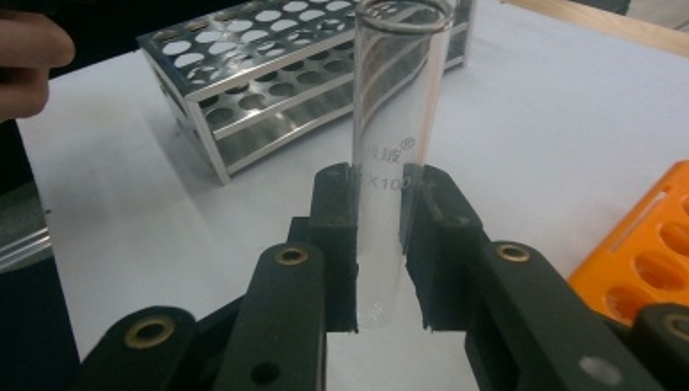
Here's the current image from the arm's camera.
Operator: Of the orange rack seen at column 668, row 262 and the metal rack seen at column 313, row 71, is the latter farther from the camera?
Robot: yes
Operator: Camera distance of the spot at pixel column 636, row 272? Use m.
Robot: 0.148
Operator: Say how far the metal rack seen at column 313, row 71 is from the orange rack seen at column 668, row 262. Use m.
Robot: 0.231
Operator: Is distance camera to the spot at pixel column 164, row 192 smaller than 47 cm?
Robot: yes
